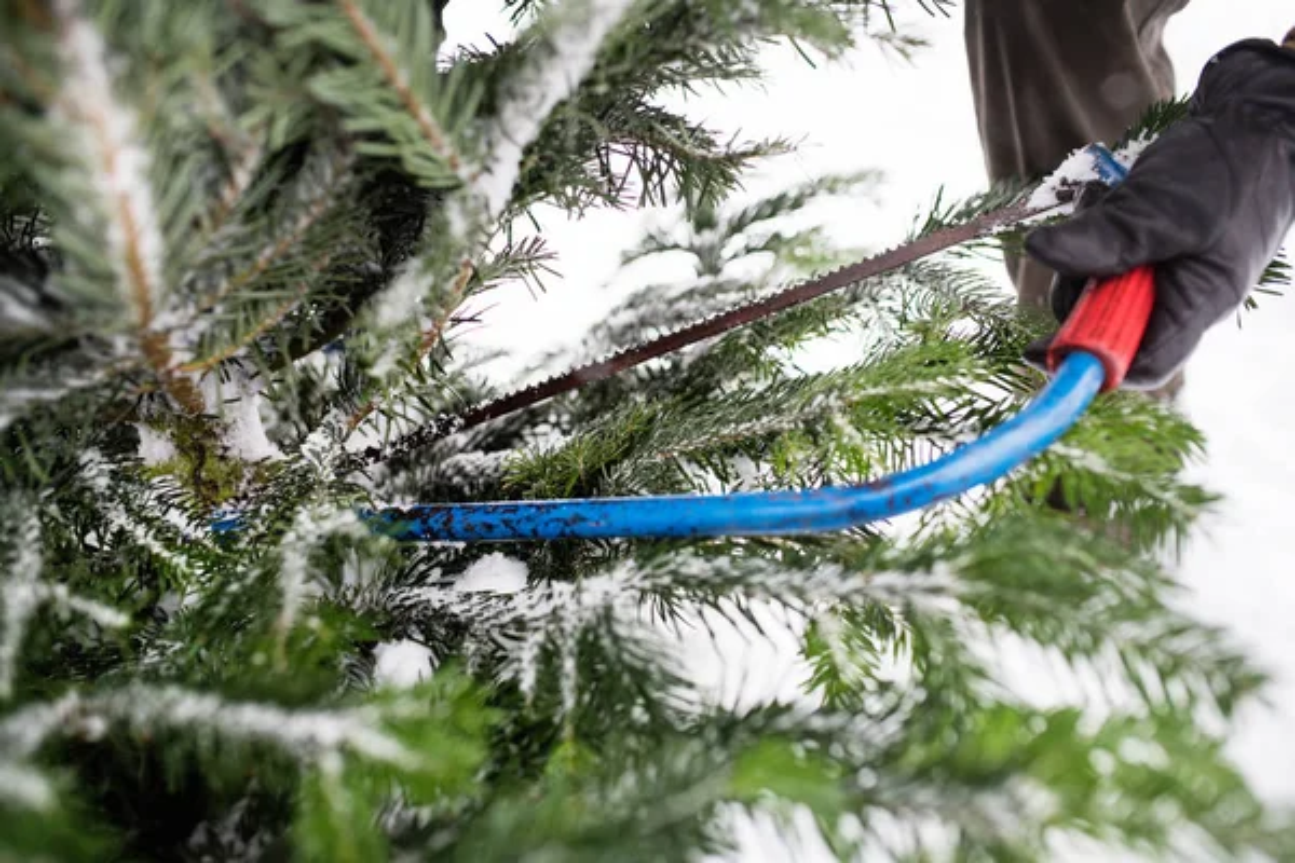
Q: Estimate the distance from the camera to the point at (227, 529). (Unit: centimeters) Just the number.
A: 44.0
Q: More than 100 cm between the camera and the saw blade? (Y/N)
A: N.
Q: Is the blue saw handle at (832, 508) farther from the camera than the point at (1287, 167), or is it the other way around?
A: point at (1287, 167)
Q: How far away from the viewer does the red saw handle grip at (1108, 324) sit? (Unit: centimeters) Just the number.
A: 43.3
Q: As seen in the photo, which lies farther from the camera: the point at (134, 702) or the point at (1050, 247)?
A: point at (1050, 247)
Q: Between the blue saw handle at (832, 508) and the red saw handle grip at (1108, 324), how far is it? (Unit: centimeters) Just the number.
A: 17.5
Q: In the actual world, the saw blade at (713, 324) is how far from the point at (227, 529)? (Unit: centimeters) Just the number.
A: 27.7
